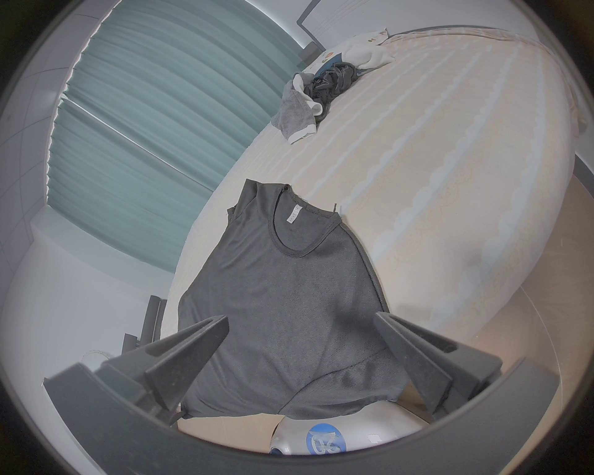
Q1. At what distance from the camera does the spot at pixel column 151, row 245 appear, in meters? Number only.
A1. 1.745

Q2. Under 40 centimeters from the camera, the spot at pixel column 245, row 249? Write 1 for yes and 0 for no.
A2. 1

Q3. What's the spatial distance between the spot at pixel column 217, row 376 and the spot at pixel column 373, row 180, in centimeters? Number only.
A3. 39.2

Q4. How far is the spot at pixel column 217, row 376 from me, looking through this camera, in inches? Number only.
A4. 8.2

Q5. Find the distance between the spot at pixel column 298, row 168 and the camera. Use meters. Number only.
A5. 0.330

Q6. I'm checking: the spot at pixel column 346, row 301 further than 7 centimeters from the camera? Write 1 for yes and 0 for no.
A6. 1

